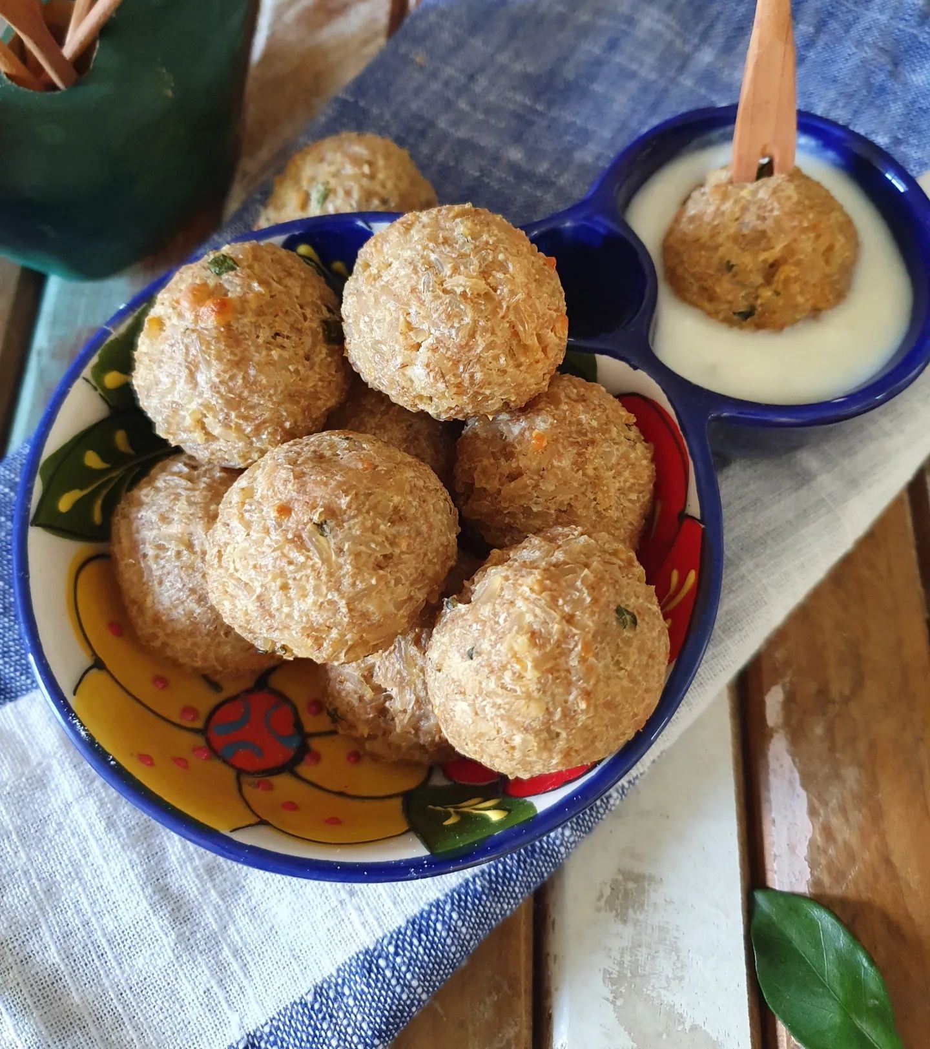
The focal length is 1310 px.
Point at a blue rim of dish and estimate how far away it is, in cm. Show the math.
Pixel: (369, 867)
Edges: (18, 611), (690, 674)
Size in pixels = sqrt((690 - 18)^2 + (674 - 611)^2) = 675 px
Real size ≈ 11.7 cm
Distance = focal length * real size / size in pixels = 1310 * 11.7 / 675 = 22.7 cm
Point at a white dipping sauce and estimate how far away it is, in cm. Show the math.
Pixel: (800, 344)
Edges: (626, 216), (894, 350)
Size in pixels = sqrt((894 - 626)^2 + (350 - 216)^2) = 300 px
Real size ≈ 6.4 cm
Distance = focal length * real size / size in pixels = 1310 * 6.4 / 300 = 27.9 cm
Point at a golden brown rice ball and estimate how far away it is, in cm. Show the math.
Pixel: (330, 548)
Edges: (213, 602), (446, 493)
Size in pixels = sqrt((446 - 213)^2 + (602 - 493)^2) = 257 px
Real size ≈ 4.3 cm
Distance = focal length * real size / size in pixels = 1310 * 4.3 / 257 = 21.9 cm
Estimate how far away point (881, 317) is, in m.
0.28
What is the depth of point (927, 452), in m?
0.30
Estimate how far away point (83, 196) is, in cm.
28.6
